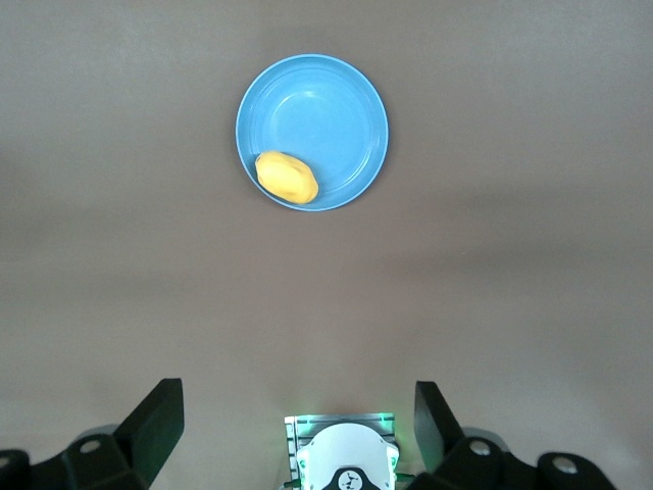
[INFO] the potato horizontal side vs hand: left
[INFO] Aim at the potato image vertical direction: up
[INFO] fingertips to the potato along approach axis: 0.351 m
